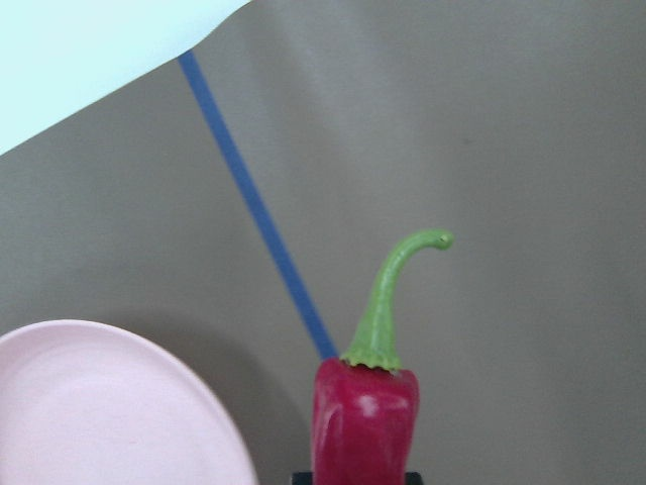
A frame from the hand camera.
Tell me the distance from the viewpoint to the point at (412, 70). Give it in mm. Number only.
254

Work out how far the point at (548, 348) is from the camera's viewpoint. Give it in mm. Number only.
241

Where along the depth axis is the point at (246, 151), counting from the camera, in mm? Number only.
269

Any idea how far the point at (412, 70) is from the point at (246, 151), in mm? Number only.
102

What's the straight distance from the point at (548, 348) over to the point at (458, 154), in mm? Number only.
111

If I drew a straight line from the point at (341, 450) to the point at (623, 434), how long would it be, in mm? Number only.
189

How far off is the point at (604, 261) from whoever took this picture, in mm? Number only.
235

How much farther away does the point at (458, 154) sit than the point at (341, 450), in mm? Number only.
128

